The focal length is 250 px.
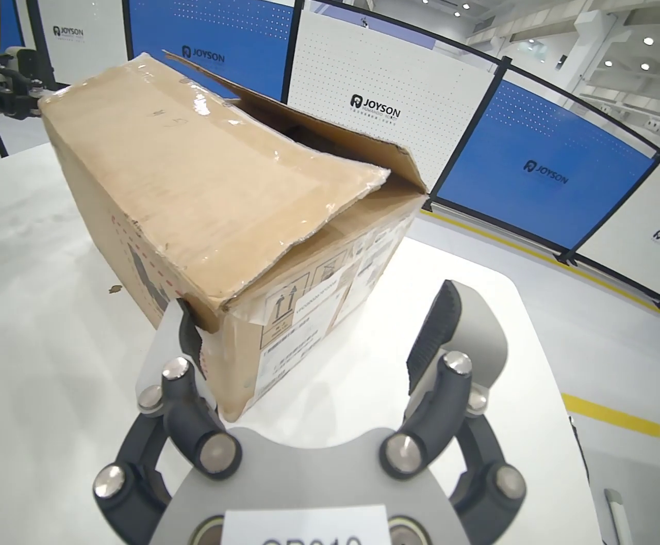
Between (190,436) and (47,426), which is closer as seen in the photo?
(190,436)

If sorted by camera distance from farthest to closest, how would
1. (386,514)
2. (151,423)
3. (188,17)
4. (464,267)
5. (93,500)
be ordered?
(188,17)
(464,267)
(93,500)
(151,423)
(386,514)

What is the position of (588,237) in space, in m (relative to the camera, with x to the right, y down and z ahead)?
(2.441, -0.361, 2.053)

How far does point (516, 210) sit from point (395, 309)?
2.50 meters

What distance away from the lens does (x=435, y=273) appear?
0.43 m

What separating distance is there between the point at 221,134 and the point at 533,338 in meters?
0.50

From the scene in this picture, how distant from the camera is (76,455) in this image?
0.18 meters

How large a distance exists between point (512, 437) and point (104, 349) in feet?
1.43

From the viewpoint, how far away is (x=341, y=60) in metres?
1.78

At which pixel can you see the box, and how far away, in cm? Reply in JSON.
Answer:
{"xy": [207, 176], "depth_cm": 14.2}

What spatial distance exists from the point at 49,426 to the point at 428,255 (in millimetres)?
522

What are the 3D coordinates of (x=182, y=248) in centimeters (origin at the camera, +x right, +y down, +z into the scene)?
(-6.2, -1.2, 11.4)

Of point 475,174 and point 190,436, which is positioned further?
point 475,174

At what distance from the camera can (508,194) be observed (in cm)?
205.6

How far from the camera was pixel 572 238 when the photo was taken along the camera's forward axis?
209.6 centimetres

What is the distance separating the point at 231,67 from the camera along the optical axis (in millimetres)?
1975

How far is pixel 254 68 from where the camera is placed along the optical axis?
6.382 ft

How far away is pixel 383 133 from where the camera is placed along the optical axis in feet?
6.70
